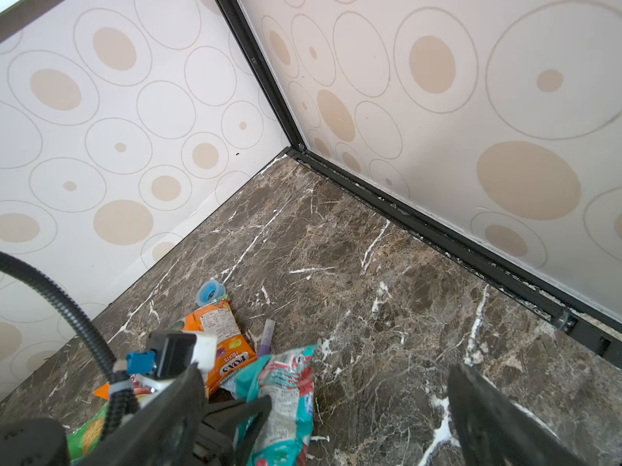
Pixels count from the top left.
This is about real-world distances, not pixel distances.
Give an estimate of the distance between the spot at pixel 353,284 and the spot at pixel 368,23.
Approximately 31.9 centimeters.
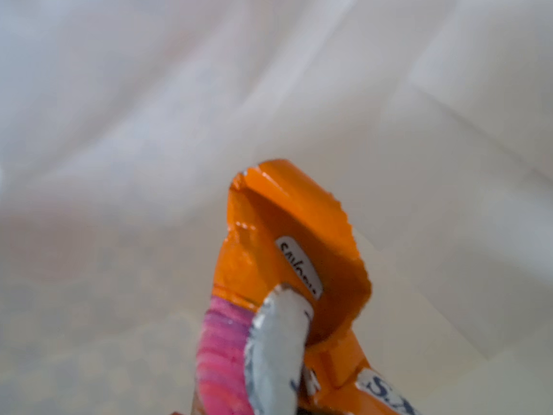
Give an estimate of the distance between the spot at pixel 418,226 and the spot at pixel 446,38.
Approximately 13.0 centimeters.
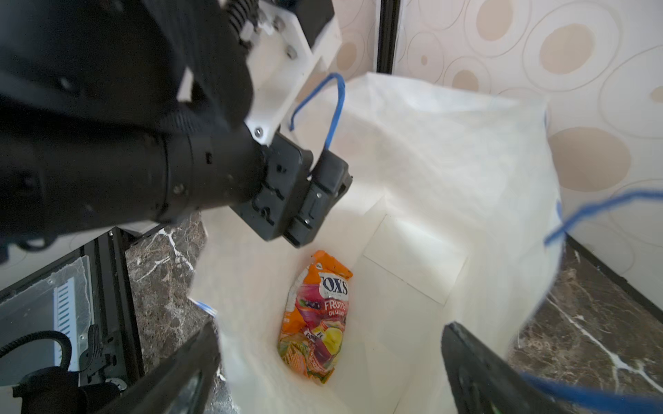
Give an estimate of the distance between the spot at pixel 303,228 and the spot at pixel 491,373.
Approximately 12.4 centimeters.
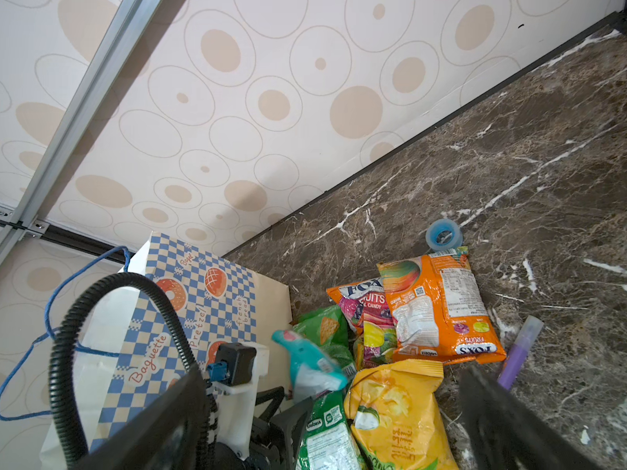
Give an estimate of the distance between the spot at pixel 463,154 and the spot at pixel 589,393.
Approximately 33.1 centimeters.
